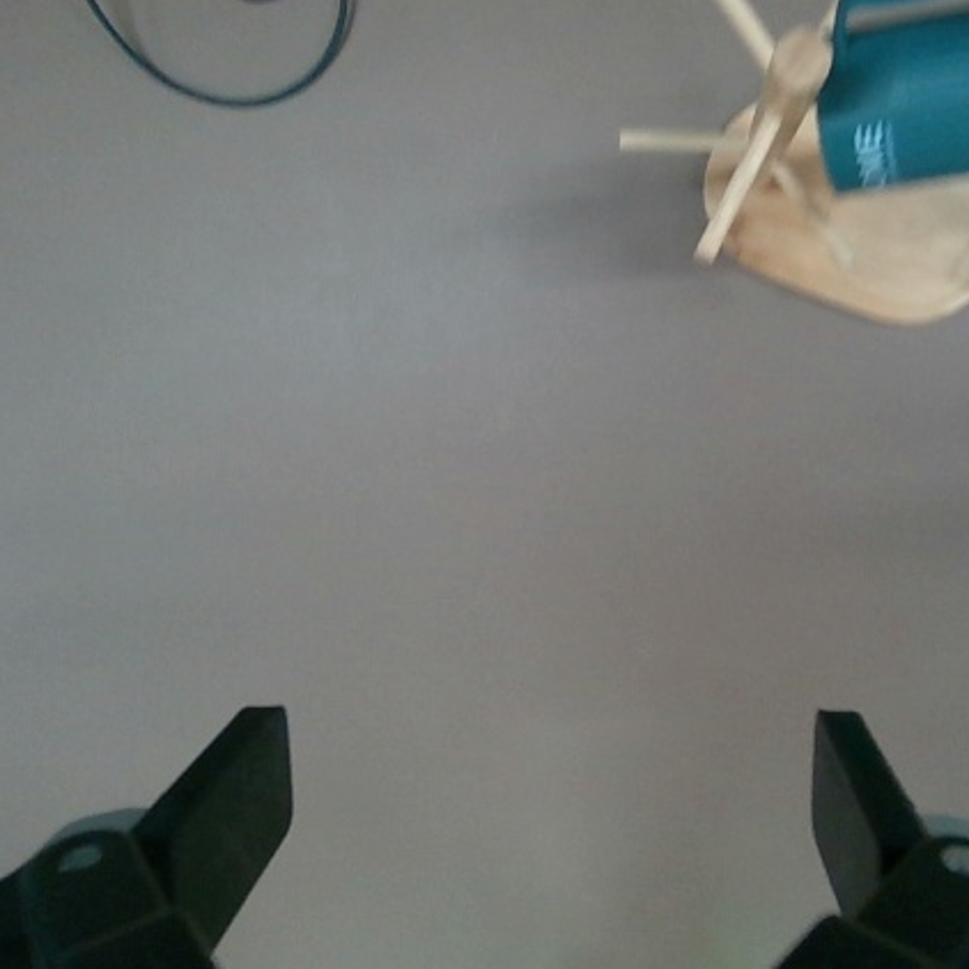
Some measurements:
Q1. Determine the left-right offset of the teal cup from the fingertips.
A) left: 155 millimetres B) right: 155 millimetres
A1. B

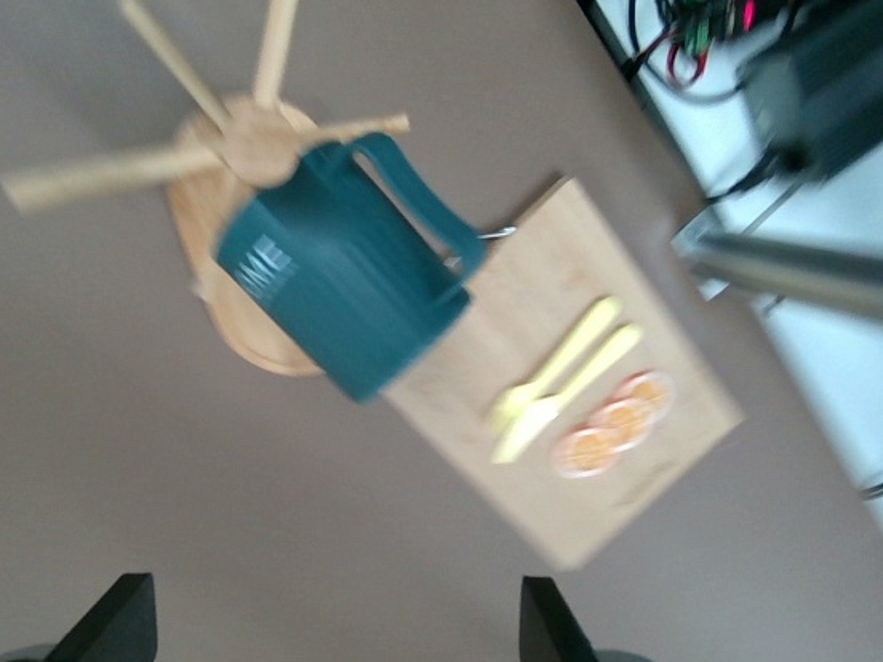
Q2. Determine the left-right offset of the small handle @ 376,147 from the fingertips. (in millimeters)
A2. right: 10 millimetres

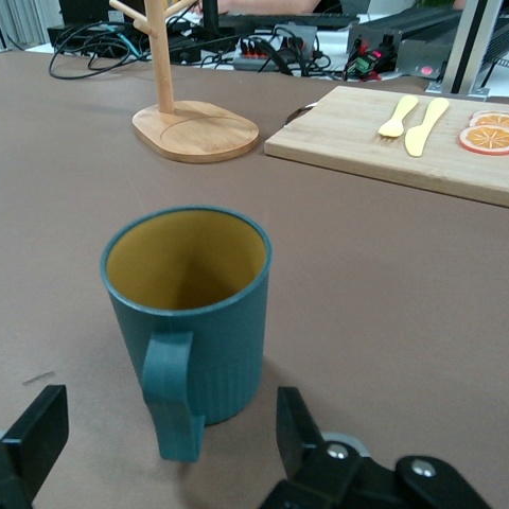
Q3. Determine the left-right offset of the small handle @ 167,360 from the fingertips. (in millimeters)
A3. left: 2 millimetres

